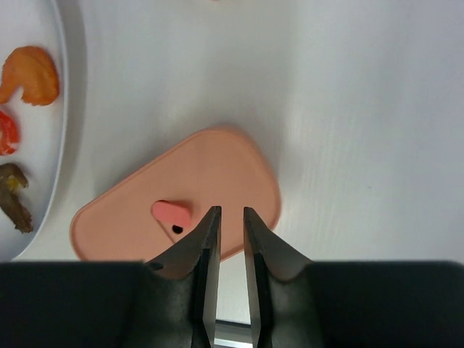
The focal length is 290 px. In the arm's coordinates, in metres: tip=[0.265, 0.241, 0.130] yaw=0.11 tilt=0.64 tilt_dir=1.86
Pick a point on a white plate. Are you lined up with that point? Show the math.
White plate: pixel (30, 22)
Going straight down, the gripper lands at: (245, 179)
Gap right in the image ≈ -0.190 m
Gap up in the image ≈ 0.128 m
Image right, in the arm's axes = (cos(yaw), sin(yaw)) = (cos(0.11), sin(0.11)) = (0.994, 0.110)
Image up, in the arm's axes = (-sin(yaw), cos(yaw)) = (-0.110, 0.994)
Move = gap right × image right + gap up × image up = -0.190 × (0.994, 0.110) + 0.128 × (-0.110, 0.994) = (-0.203, 0.106) m
New position = tip + move = (0.265, 0.241) + (-0.203, 0.106) = (0.062, 0.347) m
Length of the move = √((-0.203)² + 0.106²) = 0.229 m
Lined up (within 0.02 m)? 0.229 ≥ 0.02, so no
